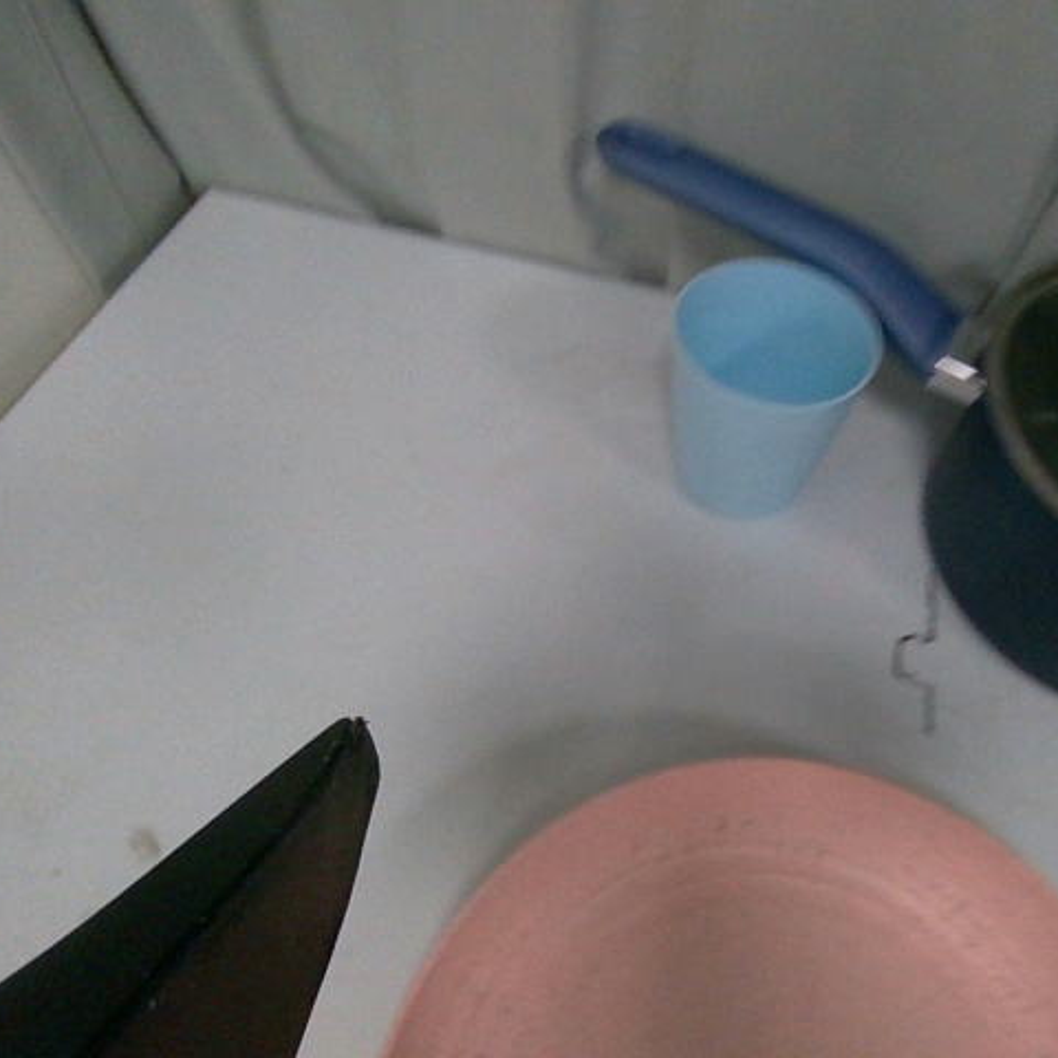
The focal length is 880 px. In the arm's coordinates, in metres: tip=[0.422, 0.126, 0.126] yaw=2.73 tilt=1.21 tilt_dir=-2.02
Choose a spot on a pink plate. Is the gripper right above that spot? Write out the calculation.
Pink plate: at (792, 924)
Going straight down, the gripper lands at: (591, 1044)
Gap right in the picture ≈ 0.063 m
Gap up in the picture ≈ 0.035 m
Picture right, in the arm's axes = (cos(yaw), sin(yaw)) = (cos(2.73), sin(2.73)) = (-0.916, 0.400)
Picture up, in the arm's axes = (-sin(yaw), cos(yaw)) = (-0.400, -0.916)
Move = gap right · picture right + gap up · picture up = 0.063 · (-0.916, 0.400) + 0.035 · (-0.400, -0.916) = (-0.072, -0.007) m
New position = tip + move = (0.422, 0.126) + (-0.072, -0.007) = (0.350, 0.119) m
Length of the move = √((-0.072)² + (-0.007)²) = 0.072 m
Lined up (within 0.02 m)? 0.072 ≥ 0.02, so no
